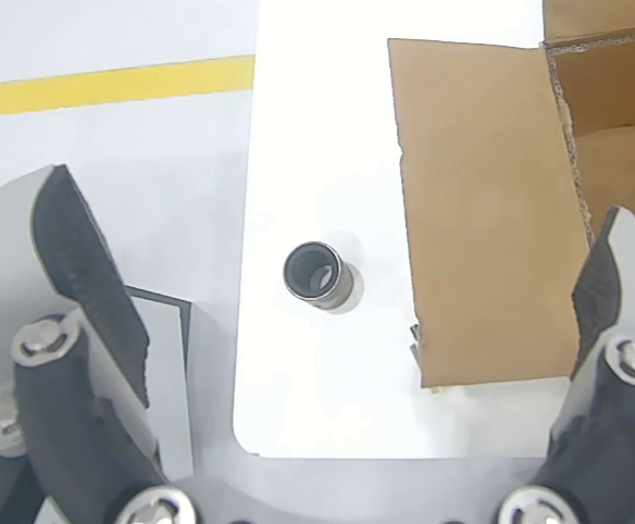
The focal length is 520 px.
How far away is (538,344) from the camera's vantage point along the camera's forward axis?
30.2cm

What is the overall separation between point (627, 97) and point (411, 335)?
0.291m

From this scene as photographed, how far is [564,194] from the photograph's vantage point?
0.326 m

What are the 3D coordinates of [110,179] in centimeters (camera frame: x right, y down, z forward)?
(-50.5, -20.0, 129.3)

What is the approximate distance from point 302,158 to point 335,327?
180mm

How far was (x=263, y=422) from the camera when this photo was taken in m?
0.508

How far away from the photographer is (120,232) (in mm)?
1260

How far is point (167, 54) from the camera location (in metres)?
1.343

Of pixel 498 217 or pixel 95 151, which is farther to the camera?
pixel 95 151

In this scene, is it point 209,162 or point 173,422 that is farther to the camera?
point 209,162

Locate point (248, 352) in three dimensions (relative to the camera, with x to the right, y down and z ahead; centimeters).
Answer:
(-6.6, 8.6, 52.4)

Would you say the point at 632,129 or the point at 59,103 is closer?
the point at 632,129

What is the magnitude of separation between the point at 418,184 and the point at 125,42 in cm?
132.5

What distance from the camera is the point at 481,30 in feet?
1.761

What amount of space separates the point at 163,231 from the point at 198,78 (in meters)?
0.400

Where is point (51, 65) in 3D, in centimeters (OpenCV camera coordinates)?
(-72.7, -53.1, 140.2)

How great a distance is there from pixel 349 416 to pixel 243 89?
0.990m

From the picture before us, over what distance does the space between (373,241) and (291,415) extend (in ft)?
0.586

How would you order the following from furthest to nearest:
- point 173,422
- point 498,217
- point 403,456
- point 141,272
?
point 141,272 → point 173,422 → point 403,456 → point 498,217

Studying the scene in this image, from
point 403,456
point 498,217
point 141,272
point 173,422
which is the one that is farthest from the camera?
point 141,272

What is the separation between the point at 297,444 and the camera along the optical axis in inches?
19.64

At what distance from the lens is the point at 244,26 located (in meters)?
1.318

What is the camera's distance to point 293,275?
454 mm
